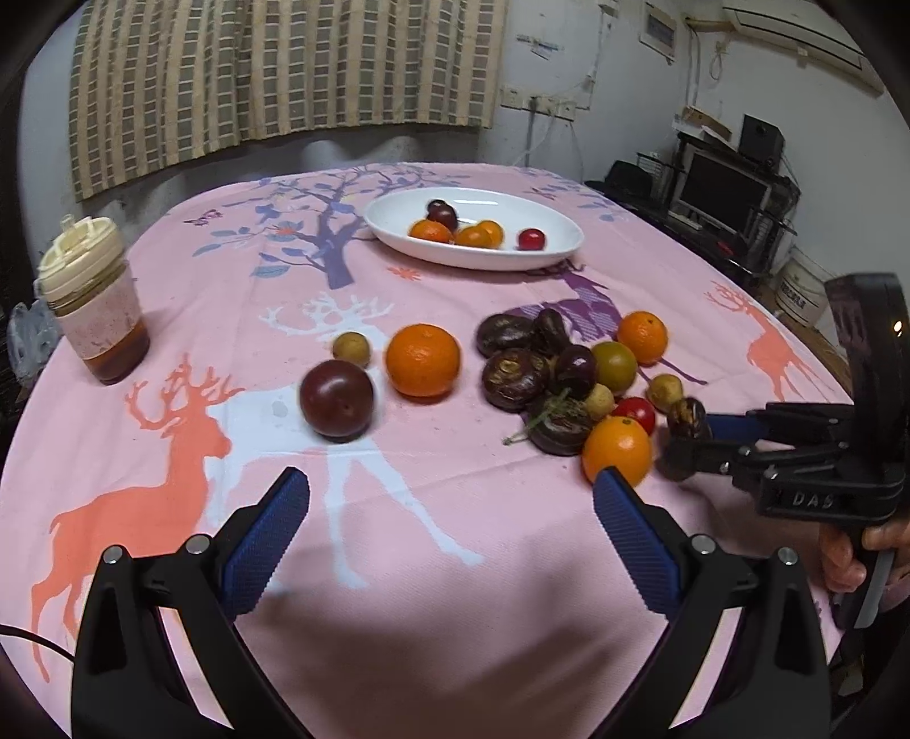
Operator: In this photo, would you say the monitor is down or up from the orange at pixel (421, 355)?
Robot: Up
Operator: In terms of the image's left and right, which way does the orange at pixel (421, 355) go to reach the red tomato at pixel (636, 409)?
Robot: Right
Operator: Horizontally in the photo, is the path from the monitor to the white plate at pixel (396, 211) to the right or to the left?
Robot: Left
